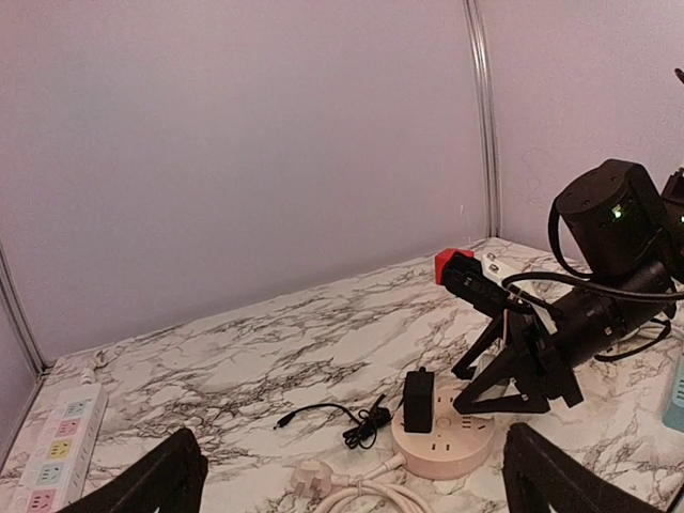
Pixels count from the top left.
[request] Which side of centre, right or left, is the only one the white power strip at pixel <65, 444> is present in?
[reply] left
[request] If the photo is rotated 180 degrees, on which side of the white power strip at pixel <65, 444> does the small plug at pixel <312, 476> appear, left or right?
[reply] left
